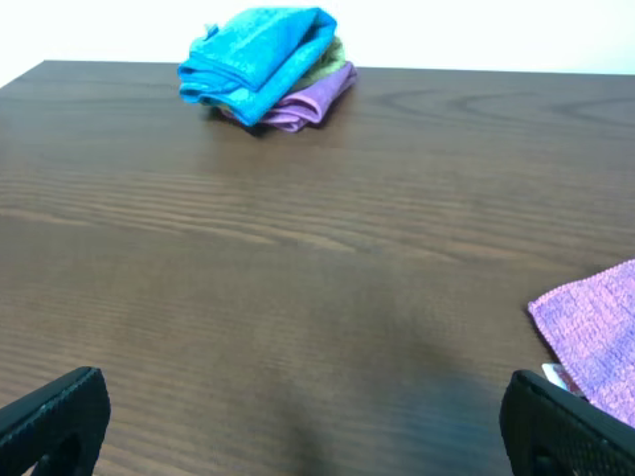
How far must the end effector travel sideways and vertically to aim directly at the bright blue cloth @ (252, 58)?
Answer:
About 2 inches left and 2 inches up.
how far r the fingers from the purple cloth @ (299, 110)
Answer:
Around 15 inches, I'd say.
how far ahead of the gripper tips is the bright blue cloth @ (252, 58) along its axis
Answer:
About 14 inches.
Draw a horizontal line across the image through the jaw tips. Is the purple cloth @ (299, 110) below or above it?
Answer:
The purple cloth @ (299, 110) appears above the jaw tips in the image.
